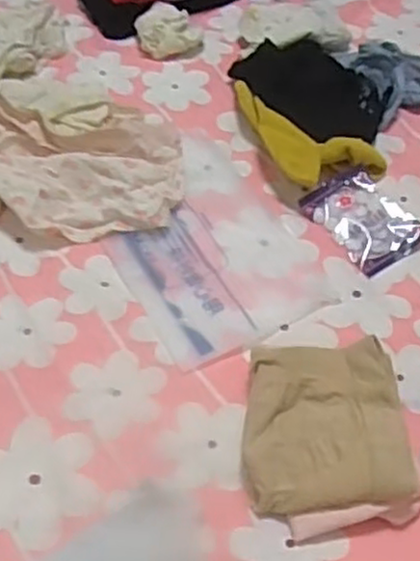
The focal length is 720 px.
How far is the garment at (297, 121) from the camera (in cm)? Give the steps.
Edges: (237, 107), (383, 107)
Physical size ≈ 15.4 cm
Apparent size = 383 - 237 = 146 px
Distance from the camera = focal length * physical size / apparent size = 720 * 15.4 / 146 = 75.9 cm
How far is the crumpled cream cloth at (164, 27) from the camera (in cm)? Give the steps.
Edges: (136, 31), (202, 31)
Physical size ≈ 7.8 cm
Apparent size = 202 - 136 = 66 px
Distance from the camera = focal length * physical size / apparent size = 720 * 7.8 / 66 = 85.1 cm
